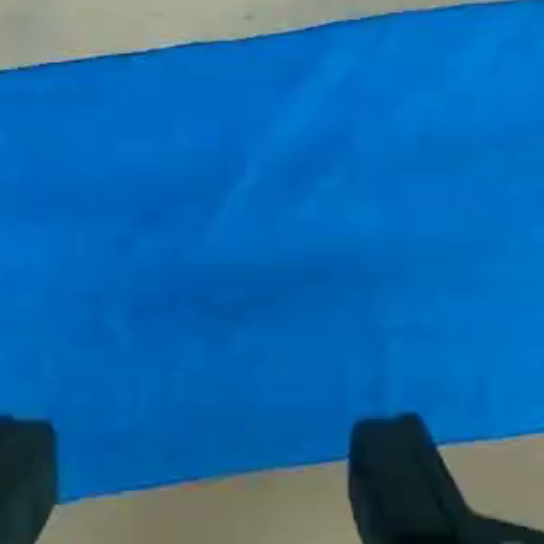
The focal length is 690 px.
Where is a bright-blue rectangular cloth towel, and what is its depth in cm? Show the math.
Pixel: (195, 248)
Edge pixels: (171, 49), (231, 473)
Span in the image = sqrt((231 - 171)^2 + (473 - 49)^2) = 428 px
Actual span: about 33.9 cm
Distance = focal length * actual span / span in the image = 690 * 33.9 / 428 = 54.7 cm
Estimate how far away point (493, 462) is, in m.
0.575
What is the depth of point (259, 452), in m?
0.560
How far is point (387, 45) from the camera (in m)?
0.496
